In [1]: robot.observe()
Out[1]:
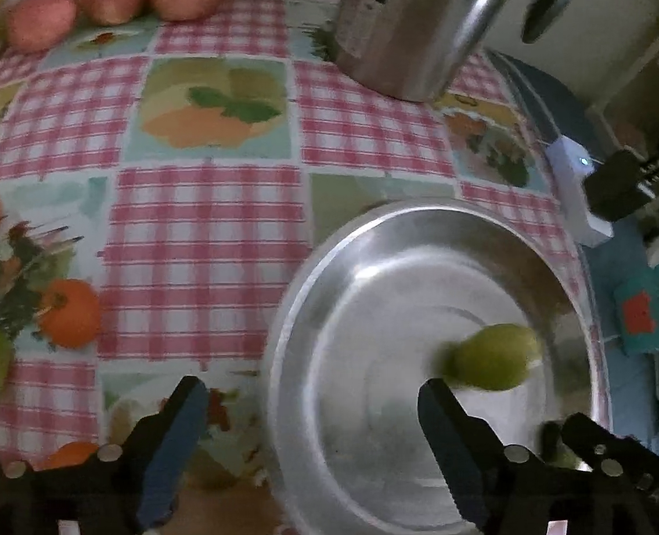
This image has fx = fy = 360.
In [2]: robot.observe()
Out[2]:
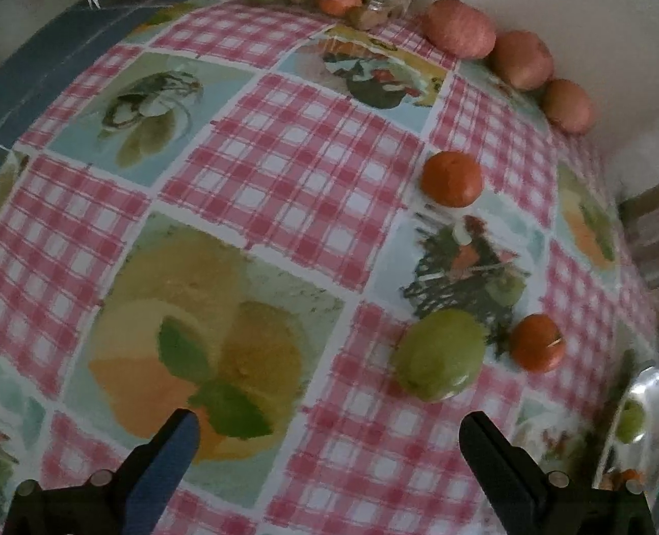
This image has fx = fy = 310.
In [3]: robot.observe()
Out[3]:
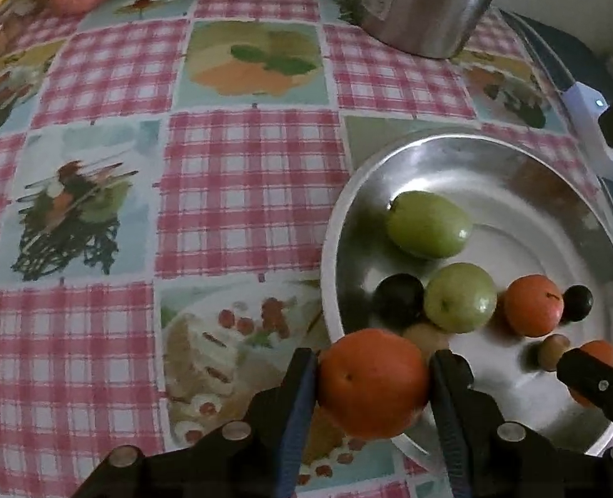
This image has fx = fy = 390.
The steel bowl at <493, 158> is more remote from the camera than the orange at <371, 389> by 14.8 centimeters.
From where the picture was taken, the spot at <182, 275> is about 20.6 centimeters away.
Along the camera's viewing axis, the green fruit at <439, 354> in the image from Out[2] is 12.1 centimeters out.
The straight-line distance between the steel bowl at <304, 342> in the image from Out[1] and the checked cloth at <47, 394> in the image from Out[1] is 14.9 centimeters.
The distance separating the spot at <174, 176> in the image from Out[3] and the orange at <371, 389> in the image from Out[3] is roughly 18.6 centimeters.
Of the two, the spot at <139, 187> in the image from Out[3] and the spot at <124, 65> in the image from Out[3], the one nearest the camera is the spot at <139, 187> in the image from Out[3].
